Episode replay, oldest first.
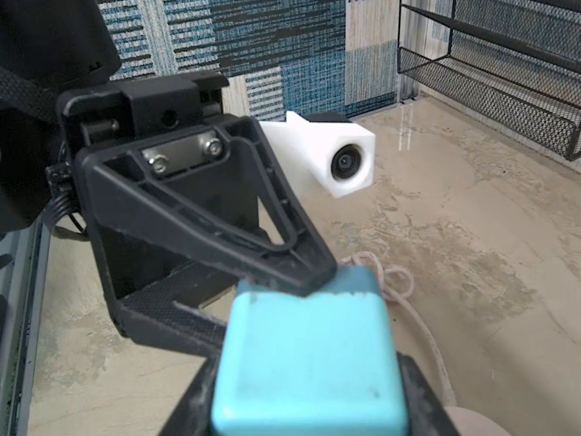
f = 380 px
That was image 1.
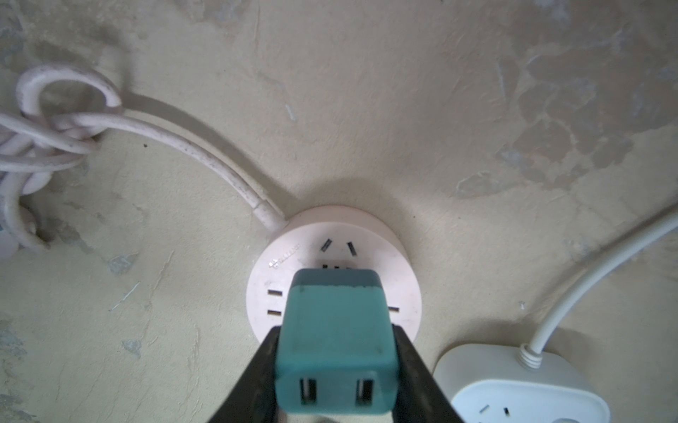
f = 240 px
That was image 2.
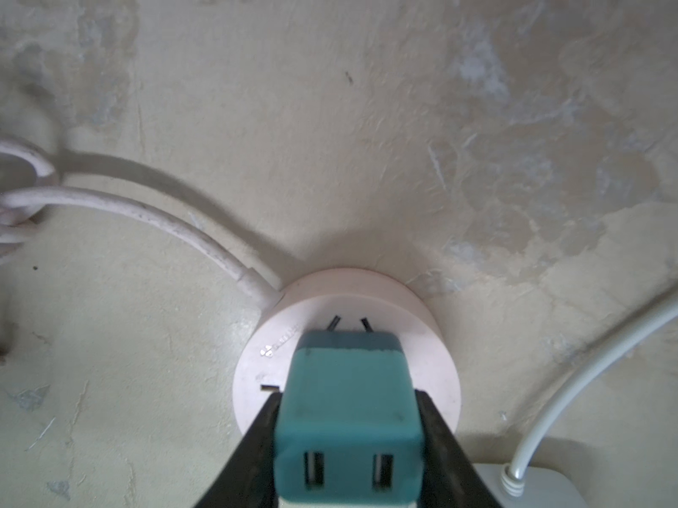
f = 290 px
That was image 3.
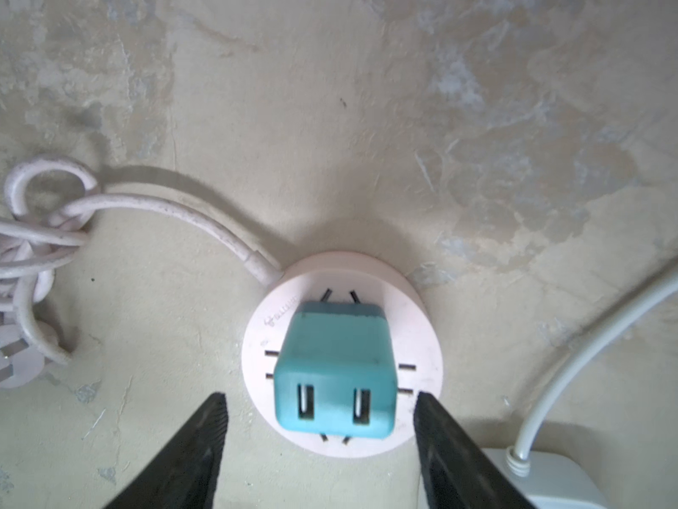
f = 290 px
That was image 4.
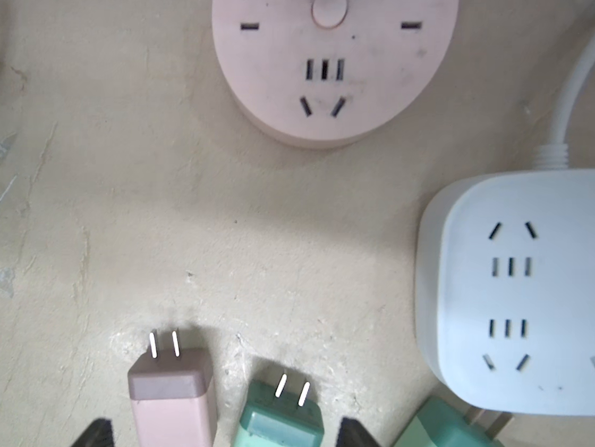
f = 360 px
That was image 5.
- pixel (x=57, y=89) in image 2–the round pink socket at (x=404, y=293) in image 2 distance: 23 cm
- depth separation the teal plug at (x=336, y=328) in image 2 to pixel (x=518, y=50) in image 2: 4 cm
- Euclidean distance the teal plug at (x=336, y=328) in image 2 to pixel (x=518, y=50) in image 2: 15 cm
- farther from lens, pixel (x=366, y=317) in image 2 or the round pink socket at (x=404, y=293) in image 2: the round pink socket at (x=404, y=293) in image 2
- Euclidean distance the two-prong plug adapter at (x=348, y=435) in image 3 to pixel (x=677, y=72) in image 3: 17 cm
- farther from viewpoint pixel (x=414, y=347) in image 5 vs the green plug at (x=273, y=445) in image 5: pixel (x=414, y=347) in image 5
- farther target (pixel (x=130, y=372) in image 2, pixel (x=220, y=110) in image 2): pixel (x=130, y=372) in image 2
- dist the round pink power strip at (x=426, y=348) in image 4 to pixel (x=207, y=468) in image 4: 10 cm
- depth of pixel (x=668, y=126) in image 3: 11 cm
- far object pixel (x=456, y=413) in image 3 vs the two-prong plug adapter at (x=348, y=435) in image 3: pixel (x=456, y=413) in image 3
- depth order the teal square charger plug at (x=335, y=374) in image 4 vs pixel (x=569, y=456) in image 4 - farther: pixel (x=569, y=456) in image 4
